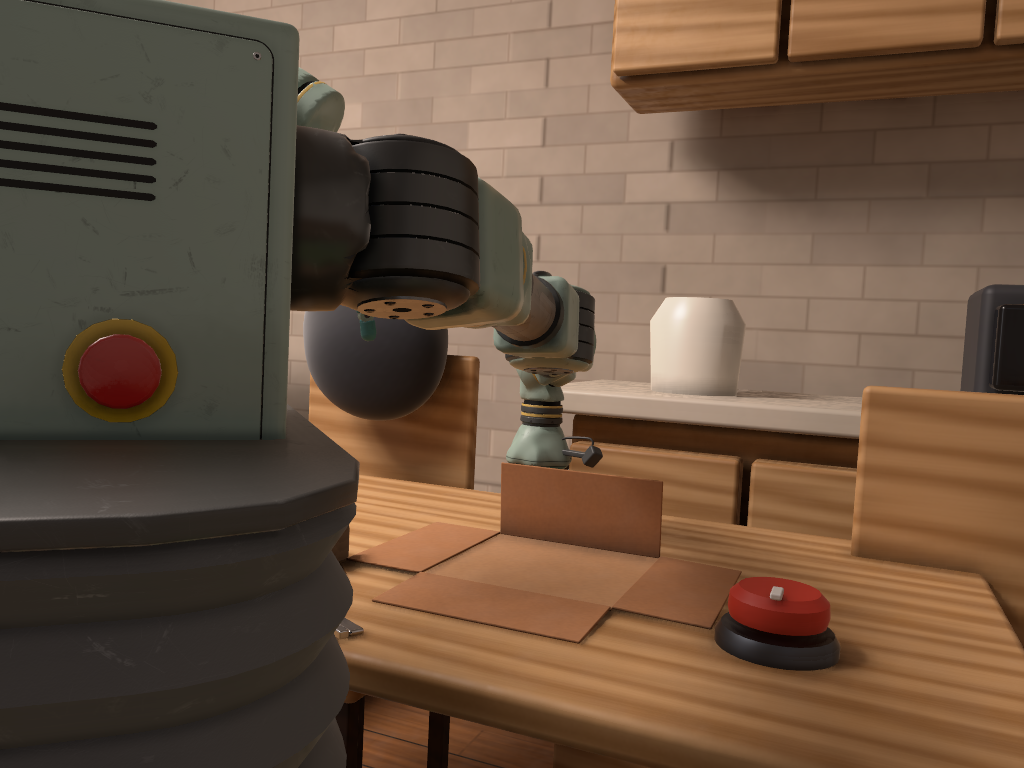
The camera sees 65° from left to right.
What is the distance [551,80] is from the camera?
2.233 m

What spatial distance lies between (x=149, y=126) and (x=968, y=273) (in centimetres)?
192.0

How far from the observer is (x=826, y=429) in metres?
1.453

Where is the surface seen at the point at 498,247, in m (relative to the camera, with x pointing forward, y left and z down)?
(0.556, 0.009, -0.094)

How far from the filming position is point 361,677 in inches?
26.63

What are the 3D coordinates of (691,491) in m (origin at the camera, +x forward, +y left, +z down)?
(1.562, -0.346, 0.207)

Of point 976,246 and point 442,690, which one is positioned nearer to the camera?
point 442,690

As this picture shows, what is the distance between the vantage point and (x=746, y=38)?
64.38 inches

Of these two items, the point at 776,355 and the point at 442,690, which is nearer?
the point at 442,690

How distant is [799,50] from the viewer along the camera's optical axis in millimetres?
1597

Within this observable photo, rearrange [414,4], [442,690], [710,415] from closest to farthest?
[442,690]
[710,415]
[414,4]

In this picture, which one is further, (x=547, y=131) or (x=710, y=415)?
(x=547, y=131)

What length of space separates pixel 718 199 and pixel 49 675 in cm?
202.7

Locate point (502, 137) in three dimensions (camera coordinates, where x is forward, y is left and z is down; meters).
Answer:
(2.296, 0.027, -0.698)

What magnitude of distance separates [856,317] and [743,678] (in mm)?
1485

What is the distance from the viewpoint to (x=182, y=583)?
245 mm

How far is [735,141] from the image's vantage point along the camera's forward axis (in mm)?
2046

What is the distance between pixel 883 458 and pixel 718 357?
600 mm

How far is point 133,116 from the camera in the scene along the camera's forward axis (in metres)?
0.365

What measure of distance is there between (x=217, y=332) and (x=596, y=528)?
2.421 ft

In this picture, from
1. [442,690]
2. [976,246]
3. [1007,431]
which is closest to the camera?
[442,690]

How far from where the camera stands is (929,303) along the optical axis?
188.8 cm

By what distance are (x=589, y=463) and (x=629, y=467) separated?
1.737 ft
